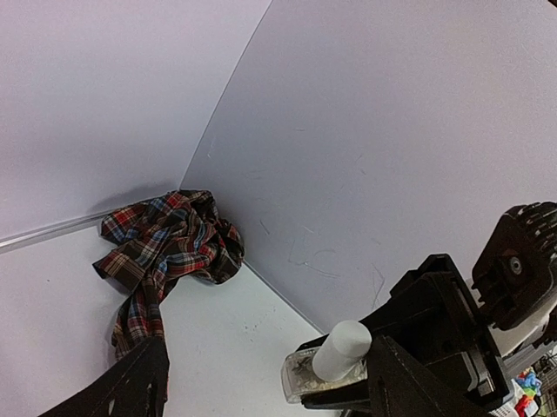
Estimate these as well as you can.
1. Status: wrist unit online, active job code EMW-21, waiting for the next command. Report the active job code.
EMW-21
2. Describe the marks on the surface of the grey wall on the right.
The wall has several thin, light scratches and scuffs.
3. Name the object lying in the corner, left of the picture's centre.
A crumpled plaid cloth
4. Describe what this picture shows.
A crumpled plaid cloth lies in the corner of a pale, smooth-walled container, with black gripper parts along the bottom and right and a white cylindrical piece on a clear object between them.
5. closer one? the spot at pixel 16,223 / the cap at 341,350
The cap at 341,350.
